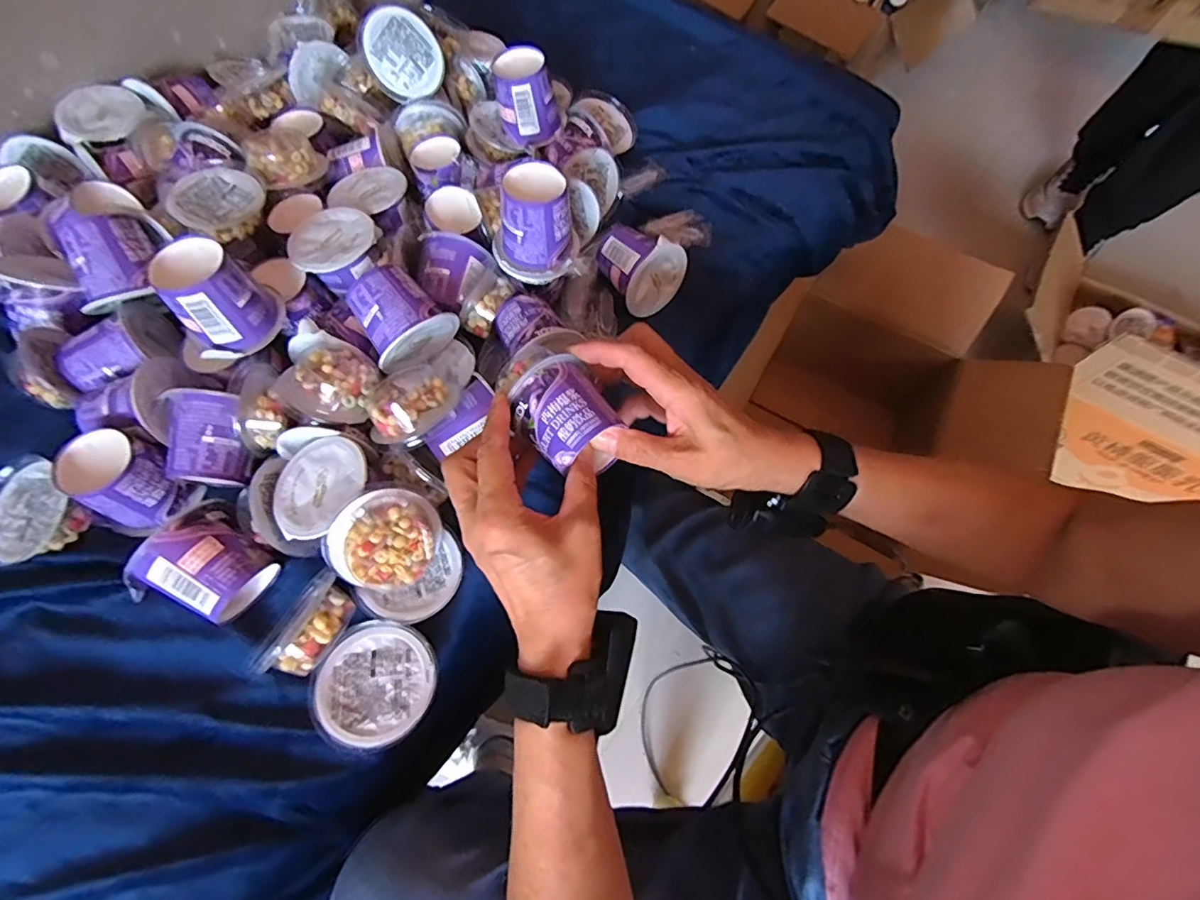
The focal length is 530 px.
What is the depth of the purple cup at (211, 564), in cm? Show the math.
Edges: (136, 600), (227, 510)
Real size ≈ 8.4 cm
Apparent size = √((227 - 136)² + (600 - 510)²) = 128 px
Depth = focal length × real size / apparent size = 530 × 8.4 / 128 = 34.8 cm
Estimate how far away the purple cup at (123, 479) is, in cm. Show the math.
Edges: (57, 454), (172, 511)
Real size ≈ 9.1 cm
Apparent size = √((172 - 57)² + (511 - 454)²) = 128 px
Depth = focal length × real size / apparent size = 530 × 9.1 / 128 = 37.7 cm
